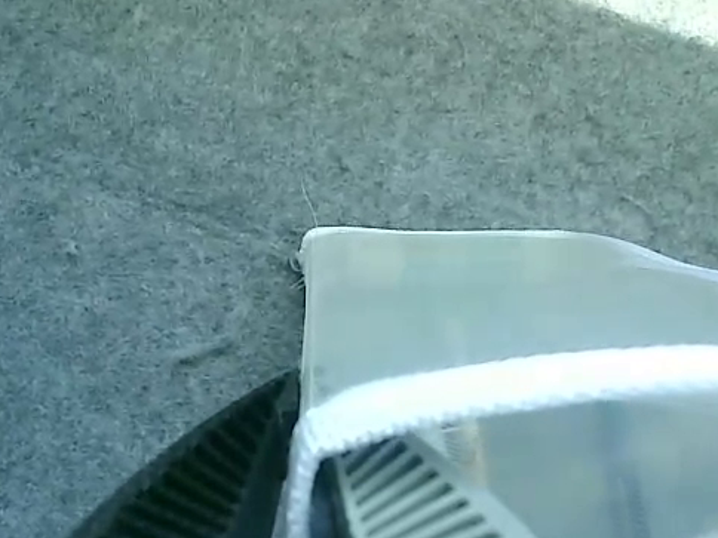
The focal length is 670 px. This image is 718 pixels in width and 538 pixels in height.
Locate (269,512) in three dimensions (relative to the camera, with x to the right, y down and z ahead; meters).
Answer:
(-0.015, 0.040, 0.109)

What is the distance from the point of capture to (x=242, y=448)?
0.113m

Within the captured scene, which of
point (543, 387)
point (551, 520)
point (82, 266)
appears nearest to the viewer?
point (543, 387)

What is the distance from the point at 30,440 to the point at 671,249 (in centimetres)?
29.0

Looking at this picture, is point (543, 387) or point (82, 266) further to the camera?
point (82, 266)

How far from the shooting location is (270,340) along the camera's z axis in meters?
0.291

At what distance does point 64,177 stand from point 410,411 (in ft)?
0.814

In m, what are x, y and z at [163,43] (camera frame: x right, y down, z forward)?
(-0.089, -0.103, 0.306)

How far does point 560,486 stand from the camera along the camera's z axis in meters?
0.274

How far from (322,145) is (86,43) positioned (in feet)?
0.389

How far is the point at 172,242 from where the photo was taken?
11.64 inches

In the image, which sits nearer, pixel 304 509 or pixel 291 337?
pixel 304 509

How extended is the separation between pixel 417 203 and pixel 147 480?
0.711 feet

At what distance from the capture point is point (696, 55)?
1.018ft

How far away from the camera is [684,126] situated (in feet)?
1.005

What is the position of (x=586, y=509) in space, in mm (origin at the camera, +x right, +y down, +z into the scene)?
(92, 97, 274)

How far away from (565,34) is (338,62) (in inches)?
4.02

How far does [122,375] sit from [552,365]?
22.9 cm

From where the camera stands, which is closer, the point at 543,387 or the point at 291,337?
the point at 543,387

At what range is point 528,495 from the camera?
0.273 m

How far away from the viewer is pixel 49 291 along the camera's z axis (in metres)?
0.292

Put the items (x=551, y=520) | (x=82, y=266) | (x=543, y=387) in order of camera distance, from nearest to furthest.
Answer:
(x=543, y=387) < (x=551, y=520) < (x=82, y=266)

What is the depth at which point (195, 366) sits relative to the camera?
11.39 inches
